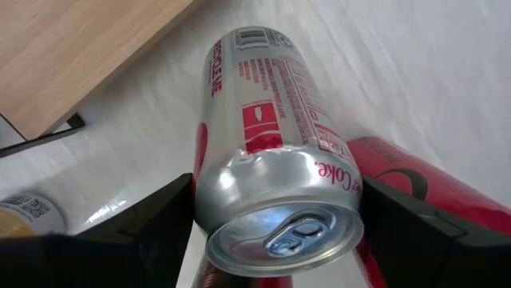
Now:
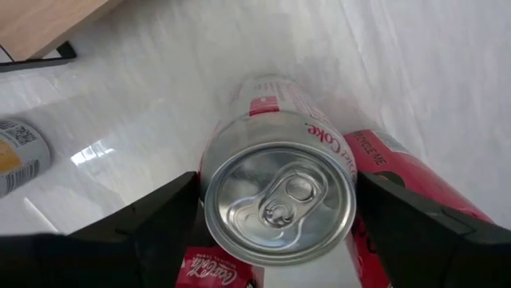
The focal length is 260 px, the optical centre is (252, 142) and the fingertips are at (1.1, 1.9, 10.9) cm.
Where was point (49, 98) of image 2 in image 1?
[61, 167]
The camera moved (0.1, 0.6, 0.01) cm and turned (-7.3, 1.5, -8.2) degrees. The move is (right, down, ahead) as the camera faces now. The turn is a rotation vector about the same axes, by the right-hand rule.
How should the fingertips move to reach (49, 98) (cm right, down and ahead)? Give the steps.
In image 1: (61, 167)
Lens distortion: small
Corrected for the turn = (61, 167) rotated by (7.3, -1.5, 8.2) degrees = (51, 105)
Disparity in y = 105 − 98 = 7 px, too small to triangulate
Depth by eye ≈ 20.5 cm
Right of the camera ≈ -16.3 cm
Down from the camera ≈ -3.5 cm
Offset = (right, down, depth) − fingertips = (-16.3, -3.5, 20.5) − (1.1, 1.9, 10.9) = (-17.4, -5.4, 9.6) cm
Would the fingertips close on that exact spot? no
